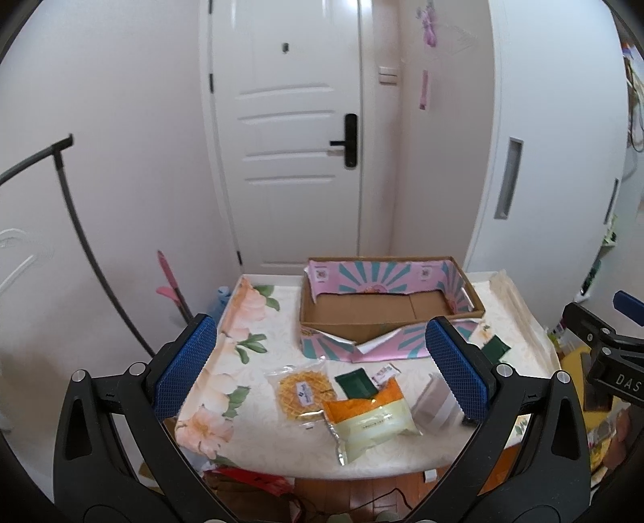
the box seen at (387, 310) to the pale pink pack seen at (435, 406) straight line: 0.231 m
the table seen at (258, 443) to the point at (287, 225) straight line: 1.217 m
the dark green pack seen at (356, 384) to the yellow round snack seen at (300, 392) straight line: 0.095 m
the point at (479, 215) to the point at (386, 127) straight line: 0.796 m
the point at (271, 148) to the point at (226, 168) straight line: 0.275 m
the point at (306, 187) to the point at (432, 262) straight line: 0.924 m
